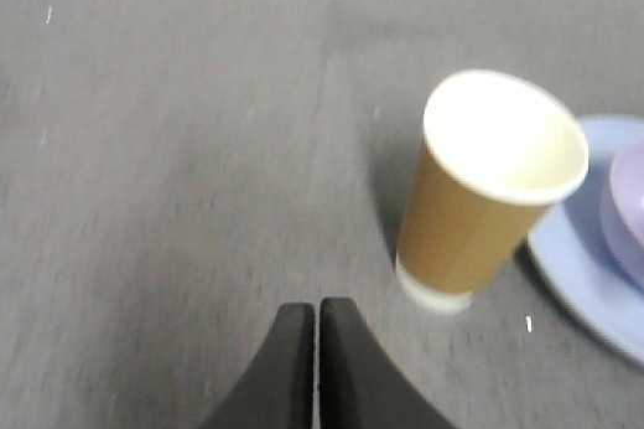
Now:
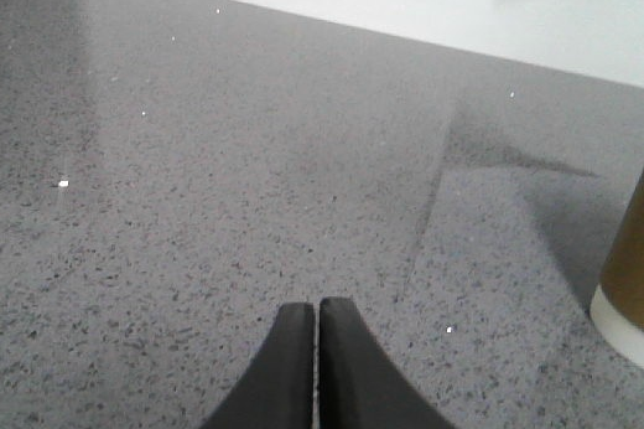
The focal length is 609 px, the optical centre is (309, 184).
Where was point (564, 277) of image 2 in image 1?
[382, 231]
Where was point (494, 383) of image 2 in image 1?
hidden
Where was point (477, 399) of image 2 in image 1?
hidden
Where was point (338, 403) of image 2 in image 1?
on the gripper
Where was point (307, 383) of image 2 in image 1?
on the gripper
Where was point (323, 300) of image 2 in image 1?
on the gripper
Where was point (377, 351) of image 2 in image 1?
on the gripper
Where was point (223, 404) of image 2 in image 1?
on the gripper
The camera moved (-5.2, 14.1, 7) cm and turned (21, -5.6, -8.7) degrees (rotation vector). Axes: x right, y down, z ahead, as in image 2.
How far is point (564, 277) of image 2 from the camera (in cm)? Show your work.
Match in image 1: (382, 231)
Lens distortion: small
Without the rotation = (382, 231) rotated by (-21, 5.6, 8.7) degrees = (428, 493)
Shift in y = 493 − 277 = 216 px
Pixels from centre = 493 − 184 = 309 px
Depth = (focal length × move down − pixels from centre × move ahead) / shift = (609 × 14.1 − 309 × 7) / 216 = (8586.9 − 2163) / 216 = 6423.9 / 216 = 29.7 cm
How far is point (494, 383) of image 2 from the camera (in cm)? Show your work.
Match in image 1: hidden, so can't triangulate
Depth by eye ≈ 23.5 cm
